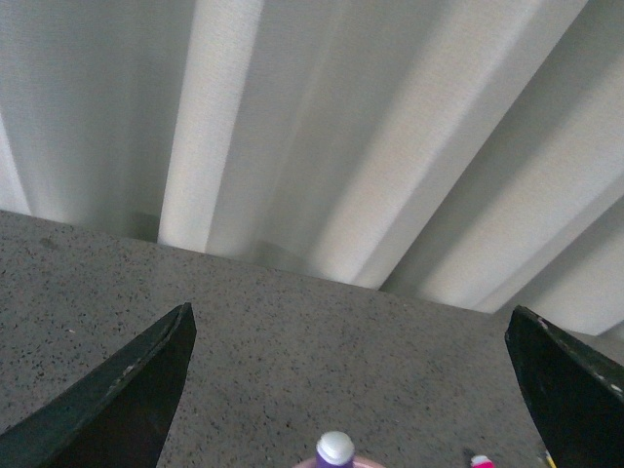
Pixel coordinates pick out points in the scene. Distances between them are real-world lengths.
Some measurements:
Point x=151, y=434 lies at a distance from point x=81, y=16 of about 0.273 m.
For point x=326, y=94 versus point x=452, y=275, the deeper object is point x=452, y=275.
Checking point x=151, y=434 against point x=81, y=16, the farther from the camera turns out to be point x=81, y=16.
